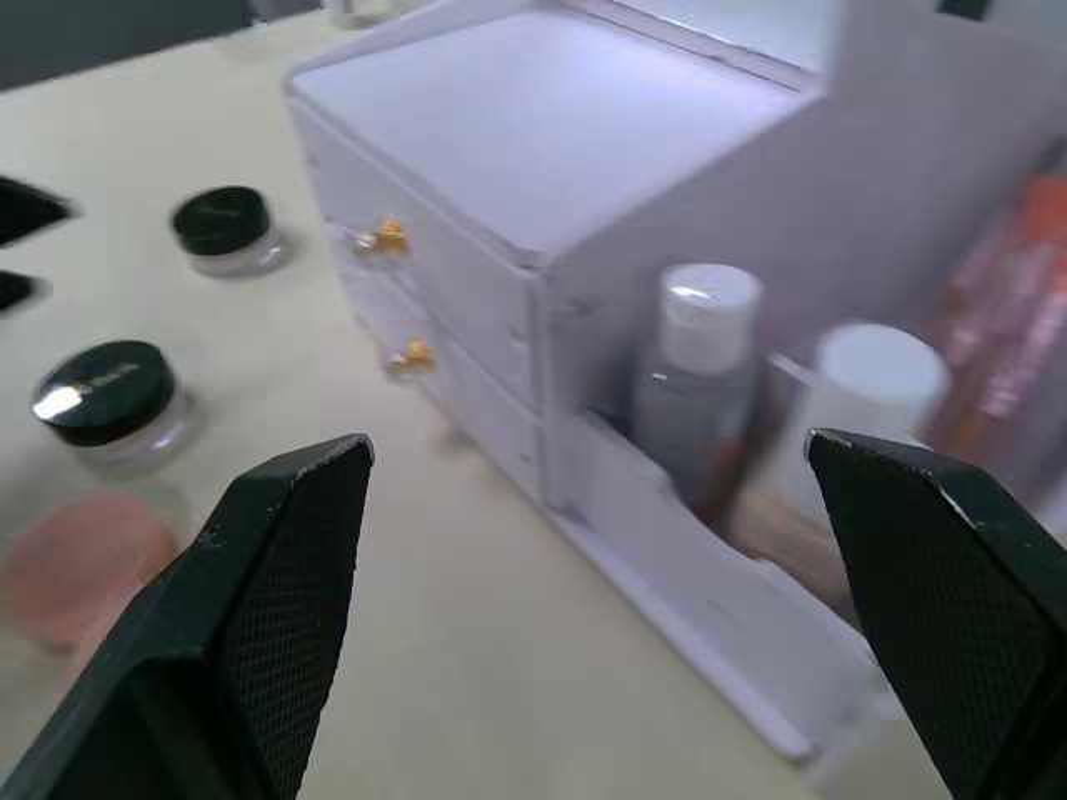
(1) Suppose the wrist-camera picture is spun 180 degrees. Of the round pink compact or the white-capped bottle at x=697, y=375, which ends up closer to the image's top?
Solution: the round pink compact
(2) Were the two exactly the same model, which would appear bigger in this gripper's view, the black-lidded jar or the white-capped bottle at x=697, y=375?
Solution: the white-capped bottle
(3) Suppose the black-lidded jar gets bumped leftward in the photo. Does that move it toward the centre?
Solution: no
(4) From the camera's view, a person staring at the white-capped bottle at x=697, y=375 hears 'look at the black-lidded jar'. Which way do they turn, right or left?
Solution: left
(5) After turning the image 90 degrees clockwise, is the round pink compact above or below the white-capped bottle at x=697, y=375?
Solution: above
(6) If one arm comes in from the left edge of the photo and another from the right, which arm is nearer to the round pink compact, left or right?
Solution: left
